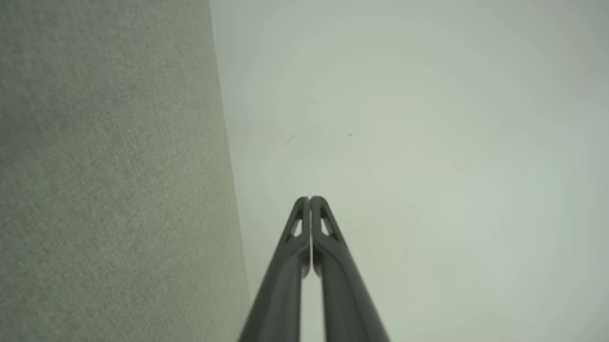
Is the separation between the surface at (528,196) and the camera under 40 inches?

yes

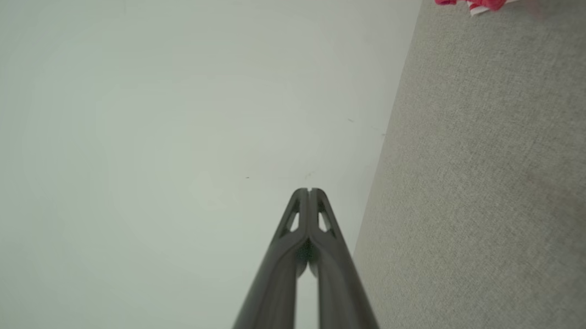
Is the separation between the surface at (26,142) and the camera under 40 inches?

yes

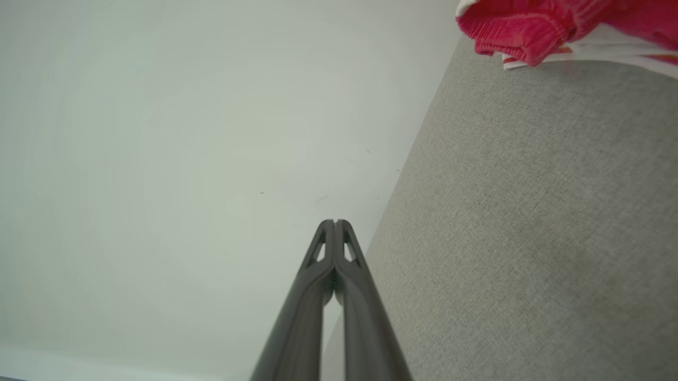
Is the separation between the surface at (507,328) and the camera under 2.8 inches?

no

